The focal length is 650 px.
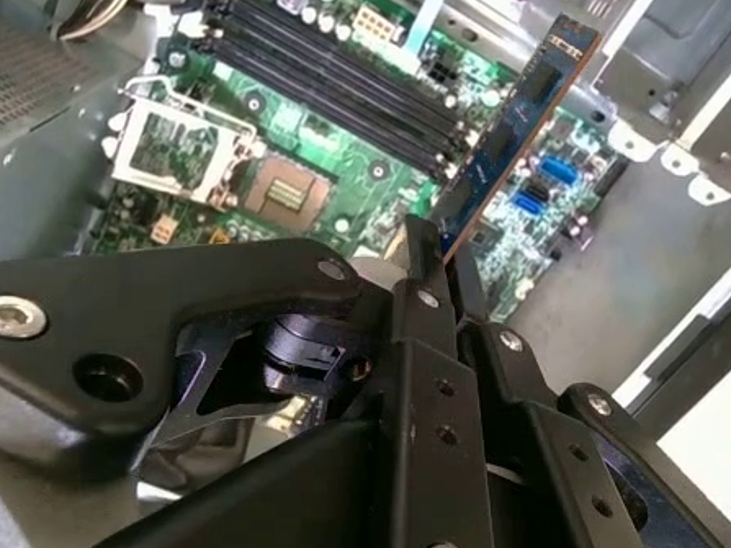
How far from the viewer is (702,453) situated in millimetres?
486

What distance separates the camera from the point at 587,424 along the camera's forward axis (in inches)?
4.22

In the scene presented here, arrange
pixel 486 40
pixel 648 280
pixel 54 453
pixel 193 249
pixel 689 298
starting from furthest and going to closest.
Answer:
pixel 486 40
pixel 648 280
pixel 689 298
pixel 193 249
pixel 54 453

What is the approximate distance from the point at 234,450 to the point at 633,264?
22.1cm

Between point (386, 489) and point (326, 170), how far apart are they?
303 mm

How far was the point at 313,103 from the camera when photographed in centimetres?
34.0

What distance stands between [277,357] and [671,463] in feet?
0.223

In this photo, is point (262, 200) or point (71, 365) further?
point (262, 200)

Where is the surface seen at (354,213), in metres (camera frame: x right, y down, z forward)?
(-0.006, -0.035, 0.375)

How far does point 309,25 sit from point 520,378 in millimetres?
257

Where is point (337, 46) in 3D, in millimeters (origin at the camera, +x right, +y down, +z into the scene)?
(-14, -113, 325)

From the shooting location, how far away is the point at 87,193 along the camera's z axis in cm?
36.5

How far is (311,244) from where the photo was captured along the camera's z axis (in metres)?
0.118

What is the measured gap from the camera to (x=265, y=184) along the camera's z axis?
1.193 ft

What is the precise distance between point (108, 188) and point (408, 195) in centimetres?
17.3

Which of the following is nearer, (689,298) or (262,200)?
(689,298)

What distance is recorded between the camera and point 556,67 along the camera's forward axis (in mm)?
139

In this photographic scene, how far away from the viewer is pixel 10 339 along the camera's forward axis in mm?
69

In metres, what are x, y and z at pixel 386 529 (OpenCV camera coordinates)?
(0.002, 0.026, 0.066)

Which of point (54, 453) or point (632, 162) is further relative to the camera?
point (632, 162)

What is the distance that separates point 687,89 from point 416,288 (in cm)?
28.7

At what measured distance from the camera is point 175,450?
1.031 ft

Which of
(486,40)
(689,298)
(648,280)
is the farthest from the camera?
(486,40)
